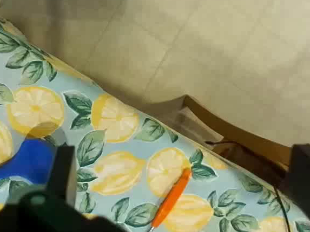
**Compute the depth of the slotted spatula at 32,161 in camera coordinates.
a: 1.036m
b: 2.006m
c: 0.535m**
c

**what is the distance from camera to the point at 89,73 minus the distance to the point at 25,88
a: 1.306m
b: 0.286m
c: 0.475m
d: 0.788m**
d

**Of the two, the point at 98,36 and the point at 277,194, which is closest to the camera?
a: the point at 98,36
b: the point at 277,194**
b

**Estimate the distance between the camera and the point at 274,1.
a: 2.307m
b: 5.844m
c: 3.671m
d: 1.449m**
d

